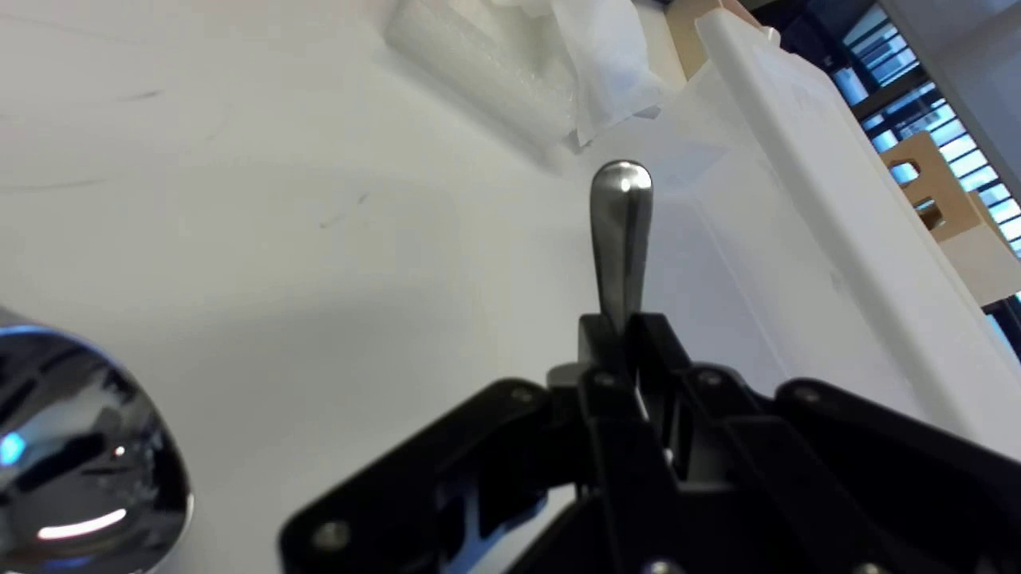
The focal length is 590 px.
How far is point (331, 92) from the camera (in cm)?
26.5
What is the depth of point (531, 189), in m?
0.34
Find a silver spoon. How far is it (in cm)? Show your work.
Position in the image: (622, 240)
Opposite edges: (621, 160), (621, 334)
Size in pixels = 334 − 160 = 174 px
Actual size ≈ 5.0 cm
Depth = focal length × actual size ÷ size in pixels = 590 × 5.0 ÷ 174 = 17.0 cm
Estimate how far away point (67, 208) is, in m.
0.17
